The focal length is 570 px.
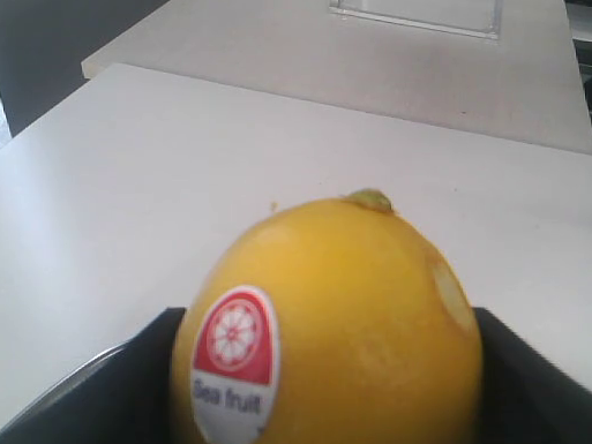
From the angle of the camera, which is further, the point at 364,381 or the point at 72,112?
the point at 72,112

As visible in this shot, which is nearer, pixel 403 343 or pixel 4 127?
pixel 403 343

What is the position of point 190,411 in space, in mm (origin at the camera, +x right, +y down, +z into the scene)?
(-16, 28, 87)

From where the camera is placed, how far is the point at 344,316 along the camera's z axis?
0.263 ft

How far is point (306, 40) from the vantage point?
72.4 centimetres

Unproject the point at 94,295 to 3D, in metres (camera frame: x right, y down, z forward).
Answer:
(-0.132, 0.048, 0.382)

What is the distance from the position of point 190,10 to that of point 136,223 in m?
0.47

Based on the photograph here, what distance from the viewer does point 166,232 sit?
1.407 feet

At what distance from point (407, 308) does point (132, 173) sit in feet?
1.42

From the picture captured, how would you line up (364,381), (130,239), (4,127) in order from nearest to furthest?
1. (364,381)
2. (130,239)
3. (4,127)

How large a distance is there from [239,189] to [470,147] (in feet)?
0.73

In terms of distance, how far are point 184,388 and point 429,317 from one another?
0.04m

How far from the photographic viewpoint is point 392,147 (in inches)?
20.53

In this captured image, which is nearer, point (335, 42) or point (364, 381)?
point (364, 381)

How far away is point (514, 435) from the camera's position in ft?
0.28

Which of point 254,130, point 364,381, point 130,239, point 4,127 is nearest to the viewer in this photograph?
point 364,381

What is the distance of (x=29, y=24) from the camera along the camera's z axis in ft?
2.31

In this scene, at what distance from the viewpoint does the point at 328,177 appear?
0.48 meters

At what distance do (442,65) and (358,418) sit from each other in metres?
0.66

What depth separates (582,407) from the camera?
0.08 meters

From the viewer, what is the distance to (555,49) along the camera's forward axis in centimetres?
71.7

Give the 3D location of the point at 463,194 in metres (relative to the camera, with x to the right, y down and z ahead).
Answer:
(0.140, -0.023, 0.470)
